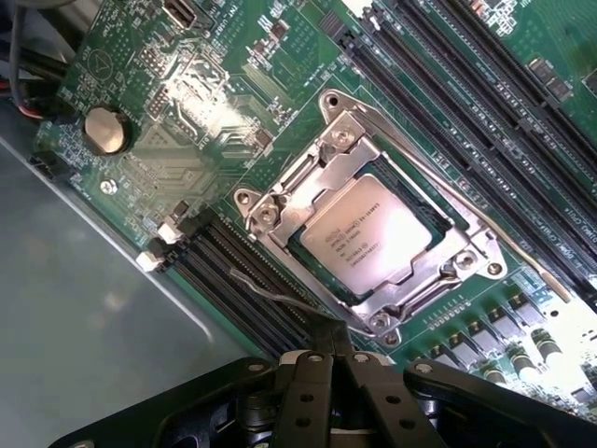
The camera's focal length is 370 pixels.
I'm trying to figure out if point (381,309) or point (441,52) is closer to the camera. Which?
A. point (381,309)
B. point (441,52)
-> B
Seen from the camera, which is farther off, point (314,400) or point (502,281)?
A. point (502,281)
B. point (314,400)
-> A
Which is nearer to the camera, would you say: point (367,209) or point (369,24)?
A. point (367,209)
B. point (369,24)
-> B
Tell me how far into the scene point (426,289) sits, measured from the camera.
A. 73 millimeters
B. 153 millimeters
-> B
